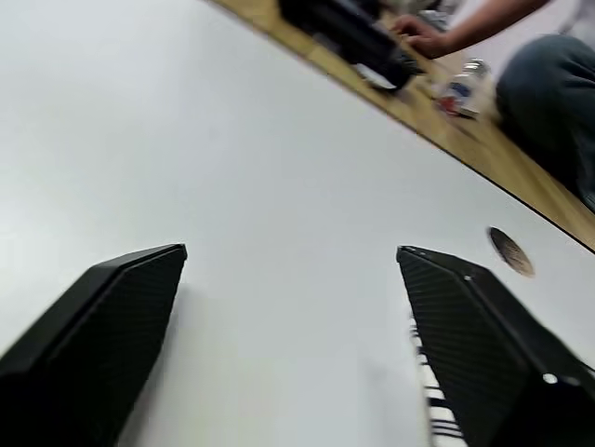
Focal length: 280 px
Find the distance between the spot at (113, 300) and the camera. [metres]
0.061
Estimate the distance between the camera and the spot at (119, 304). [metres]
0.063
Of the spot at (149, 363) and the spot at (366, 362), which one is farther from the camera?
spot at (366, 362)
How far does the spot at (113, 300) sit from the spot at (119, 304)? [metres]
0.002
